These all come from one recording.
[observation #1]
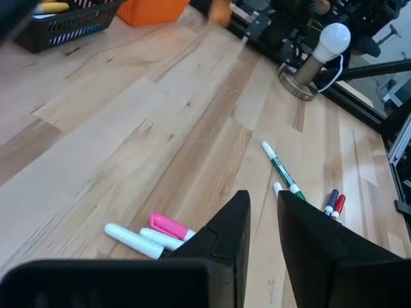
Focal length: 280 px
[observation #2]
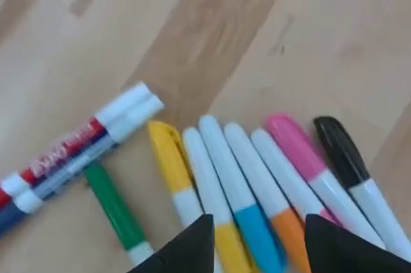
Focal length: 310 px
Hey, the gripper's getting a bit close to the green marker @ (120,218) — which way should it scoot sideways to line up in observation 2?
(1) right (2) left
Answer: (2) left
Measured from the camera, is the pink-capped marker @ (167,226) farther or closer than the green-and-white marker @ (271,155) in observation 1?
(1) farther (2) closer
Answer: (2) closer
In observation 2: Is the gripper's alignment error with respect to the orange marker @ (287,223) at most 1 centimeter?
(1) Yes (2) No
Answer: (2) No
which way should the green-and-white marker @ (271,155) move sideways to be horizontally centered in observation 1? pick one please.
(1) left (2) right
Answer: (1) left
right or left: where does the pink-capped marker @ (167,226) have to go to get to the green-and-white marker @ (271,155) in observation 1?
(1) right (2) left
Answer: (1) right
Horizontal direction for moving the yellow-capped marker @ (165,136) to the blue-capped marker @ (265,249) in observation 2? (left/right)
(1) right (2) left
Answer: (1) right
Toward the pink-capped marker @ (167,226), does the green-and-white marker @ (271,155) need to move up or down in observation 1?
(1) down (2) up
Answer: (1) down
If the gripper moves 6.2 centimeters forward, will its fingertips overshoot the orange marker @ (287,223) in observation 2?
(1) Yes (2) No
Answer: (1) Yes
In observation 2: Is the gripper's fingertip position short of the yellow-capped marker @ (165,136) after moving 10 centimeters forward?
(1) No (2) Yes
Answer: (1) No
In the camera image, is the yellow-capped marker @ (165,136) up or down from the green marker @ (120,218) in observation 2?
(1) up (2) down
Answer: (1) up
